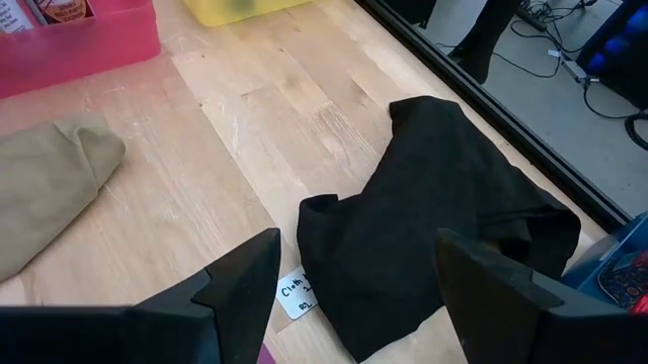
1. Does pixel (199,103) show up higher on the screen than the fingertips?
yes
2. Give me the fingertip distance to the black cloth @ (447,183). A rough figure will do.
0.23m
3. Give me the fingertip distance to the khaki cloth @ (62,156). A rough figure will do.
0.30m
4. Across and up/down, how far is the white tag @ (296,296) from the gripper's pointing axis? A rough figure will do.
left 0.04m / down 0.13m
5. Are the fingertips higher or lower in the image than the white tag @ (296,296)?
higher
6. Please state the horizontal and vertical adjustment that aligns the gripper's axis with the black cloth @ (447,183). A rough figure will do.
right 0.10m / down 0.05m
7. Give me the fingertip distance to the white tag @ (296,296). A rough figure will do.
0.19m
